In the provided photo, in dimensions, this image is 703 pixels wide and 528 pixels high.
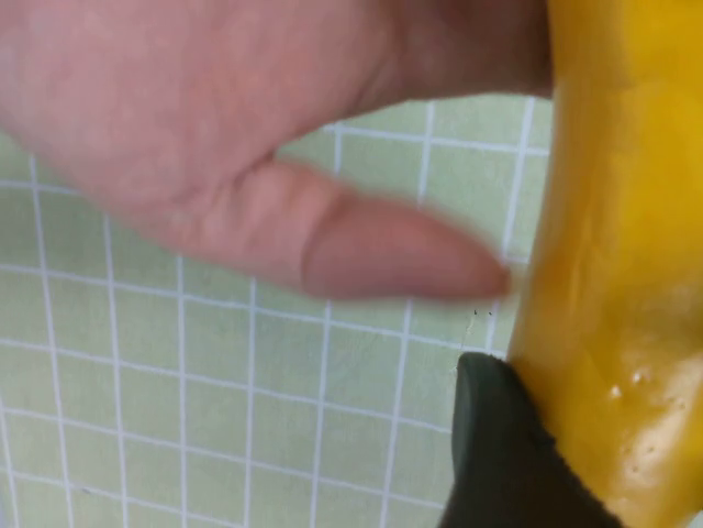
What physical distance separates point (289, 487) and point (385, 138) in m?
0.22

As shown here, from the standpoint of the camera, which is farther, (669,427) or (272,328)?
(272,328)

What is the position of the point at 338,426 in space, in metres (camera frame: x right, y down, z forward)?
(-0.005, 0.087, 0.375)

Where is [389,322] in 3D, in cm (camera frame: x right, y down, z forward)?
(2.2, 2.6, 34.3)

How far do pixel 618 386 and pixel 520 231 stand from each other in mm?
240

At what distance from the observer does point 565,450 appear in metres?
0.09

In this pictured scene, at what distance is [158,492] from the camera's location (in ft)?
1.42

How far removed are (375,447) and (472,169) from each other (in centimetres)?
16.3

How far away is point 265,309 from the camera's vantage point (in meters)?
0.36

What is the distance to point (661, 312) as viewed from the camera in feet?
0.27

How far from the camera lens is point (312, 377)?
1.209ft

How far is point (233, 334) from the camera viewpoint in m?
0.37

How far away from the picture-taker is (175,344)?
0.39 metres

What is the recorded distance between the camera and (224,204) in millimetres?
99

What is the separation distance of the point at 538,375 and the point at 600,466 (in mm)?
14

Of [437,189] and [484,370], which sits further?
[437,189]

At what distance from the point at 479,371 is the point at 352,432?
0.911ft

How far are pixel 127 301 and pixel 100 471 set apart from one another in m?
0.13

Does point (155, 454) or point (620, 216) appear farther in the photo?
point (155, 454)

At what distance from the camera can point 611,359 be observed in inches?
3.40

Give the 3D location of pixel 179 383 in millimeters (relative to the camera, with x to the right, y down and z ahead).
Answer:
(-100, 66, 396)
